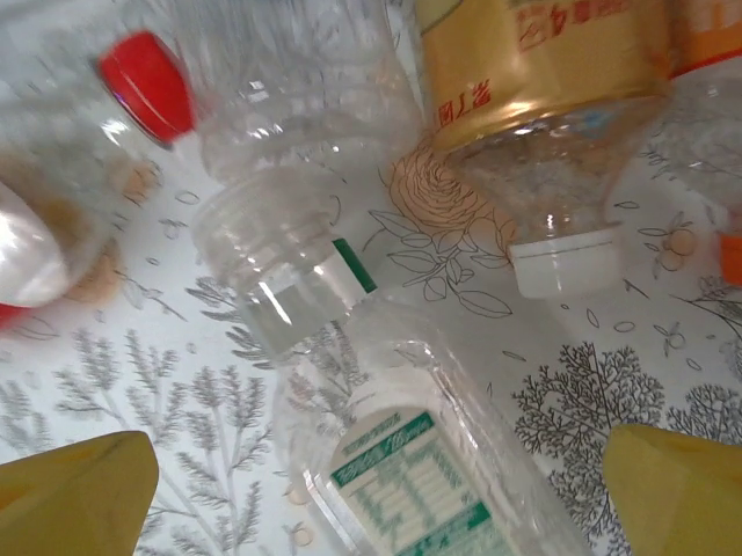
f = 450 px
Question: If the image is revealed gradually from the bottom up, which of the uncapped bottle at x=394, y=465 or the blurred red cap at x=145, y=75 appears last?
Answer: The blurred red cap.

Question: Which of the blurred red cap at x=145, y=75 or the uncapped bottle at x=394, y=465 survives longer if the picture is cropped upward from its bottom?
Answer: The blurred red cap.

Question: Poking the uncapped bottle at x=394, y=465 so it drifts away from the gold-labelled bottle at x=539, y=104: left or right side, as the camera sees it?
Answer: Right.

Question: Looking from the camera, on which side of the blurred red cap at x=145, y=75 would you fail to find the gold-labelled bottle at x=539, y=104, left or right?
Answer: Left.

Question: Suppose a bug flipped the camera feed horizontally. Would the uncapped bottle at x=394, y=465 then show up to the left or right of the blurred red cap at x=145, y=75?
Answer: Left.

